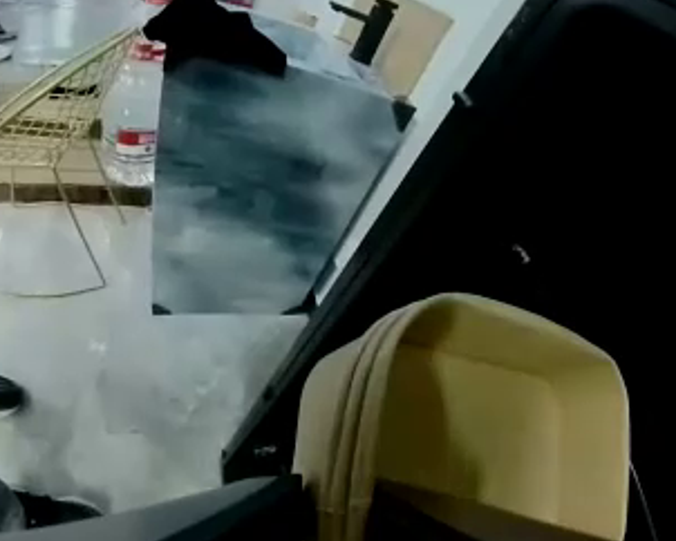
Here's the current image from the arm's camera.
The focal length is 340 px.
which is deeper the point at column 70, row 340 or the container at column 504, row 412

point at column 70, row 340

which is deeper the point at column 175, row 233 or the point at column 104, row 157

point at column 104, row 157

which is deeper the point at column 332, row 121 or the point at column 471, row 410

point at column 332, row 121

which is deeper the point at column 265, row 7 or the point at column 576, row 385

point at column 265, row 7

